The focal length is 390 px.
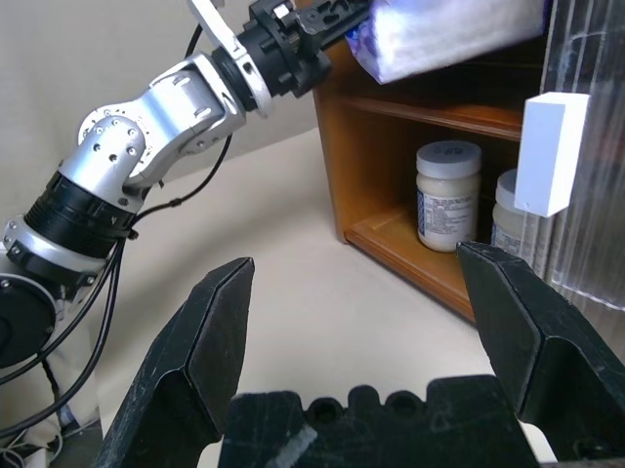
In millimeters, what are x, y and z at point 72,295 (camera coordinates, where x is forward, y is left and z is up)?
(254, 159, -42)

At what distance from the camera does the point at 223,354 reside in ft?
0.27

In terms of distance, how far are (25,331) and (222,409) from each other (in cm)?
22.0

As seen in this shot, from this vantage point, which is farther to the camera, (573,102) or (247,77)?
(247,77)

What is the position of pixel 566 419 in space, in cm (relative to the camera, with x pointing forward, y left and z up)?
(6.7, -4.6, -3.3)

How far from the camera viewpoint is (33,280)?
23.3cm

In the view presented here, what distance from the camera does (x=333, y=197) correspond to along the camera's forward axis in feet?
1.30

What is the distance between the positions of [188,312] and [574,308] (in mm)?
76

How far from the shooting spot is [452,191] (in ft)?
1.07

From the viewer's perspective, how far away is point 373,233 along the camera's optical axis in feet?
1.31

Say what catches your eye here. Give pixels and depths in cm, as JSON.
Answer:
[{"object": "white bottles", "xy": [448, 195], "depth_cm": 33.0}]

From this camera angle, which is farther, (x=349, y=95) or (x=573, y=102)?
(x=349, y=95)

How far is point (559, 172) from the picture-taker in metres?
0.15

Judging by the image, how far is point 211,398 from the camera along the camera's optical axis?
0.243 feet

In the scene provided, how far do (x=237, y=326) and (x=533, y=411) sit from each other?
0.07m

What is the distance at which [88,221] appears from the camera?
0.795 feet

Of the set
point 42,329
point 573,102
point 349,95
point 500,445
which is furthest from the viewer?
point 349,95

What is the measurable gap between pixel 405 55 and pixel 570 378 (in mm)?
225
